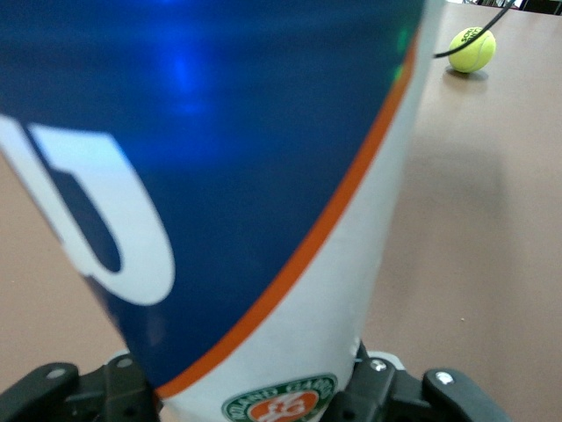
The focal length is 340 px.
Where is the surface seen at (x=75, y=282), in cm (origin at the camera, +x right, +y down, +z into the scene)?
(-15.4, 5.0, 25.0)

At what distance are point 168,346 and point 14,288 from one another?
243 mm

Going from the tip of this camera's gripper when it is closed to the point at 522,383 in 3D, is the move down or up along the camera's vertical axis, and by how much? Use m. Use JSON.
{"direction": "down", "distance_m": 0.042}

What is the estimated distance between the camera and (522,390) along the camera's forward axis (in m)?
0.205

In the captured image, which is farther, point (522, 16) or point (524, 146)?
point (522, 16)

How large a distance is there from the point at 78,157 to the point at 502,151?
0.463m

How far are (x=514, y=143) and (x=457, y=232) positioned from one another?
20.3 cm

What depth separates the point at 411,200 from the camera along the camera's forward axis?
33.0 cm

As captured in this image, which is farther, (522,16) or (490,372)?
(522,16)

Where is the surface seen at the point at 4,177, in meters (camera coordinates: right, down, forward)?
(-0.278, -0.037, 0.336)

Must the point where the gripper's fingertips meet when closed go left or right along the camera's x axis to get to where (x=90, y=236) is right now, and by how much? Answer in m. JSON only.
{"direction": "left", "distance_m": 0.021}

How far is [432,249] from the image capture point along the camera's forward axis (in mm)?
286

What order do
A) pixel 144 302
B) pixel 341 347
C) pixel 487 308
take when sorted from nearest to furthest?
pixel 144 302, pixel 341 347, pixel 487 308

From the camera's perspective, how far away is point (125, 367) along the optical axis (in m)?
0.109

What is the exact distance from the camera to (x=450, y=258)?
10.95 inches

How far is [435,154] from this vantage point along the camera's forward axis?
39.2 cm

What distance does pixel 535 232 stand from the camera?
0.304 metres

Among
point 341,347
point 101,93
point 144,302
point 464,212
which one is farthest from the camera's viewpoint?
point 464,212

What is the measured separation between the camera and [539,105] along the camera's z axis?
1.641ft

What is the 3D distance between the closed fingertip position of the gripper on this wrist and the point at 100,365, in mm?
115

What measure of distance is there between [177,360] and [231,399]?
0.056 feet

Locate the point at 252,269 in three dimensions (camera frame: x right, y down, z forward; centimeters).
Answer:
(-0.5, 0.9, 5.6)

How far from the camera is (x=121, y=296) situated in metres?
0.062

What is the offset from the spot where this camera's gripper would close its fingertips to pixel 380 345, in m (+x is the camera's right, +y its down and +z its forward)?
(0.074, 0.024, 0.058)

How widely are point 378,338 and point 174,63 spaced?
0.739ft

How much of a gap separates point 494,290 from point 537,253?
0.066m

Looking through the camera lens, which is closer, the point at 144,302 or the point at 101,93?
the point at 101,93
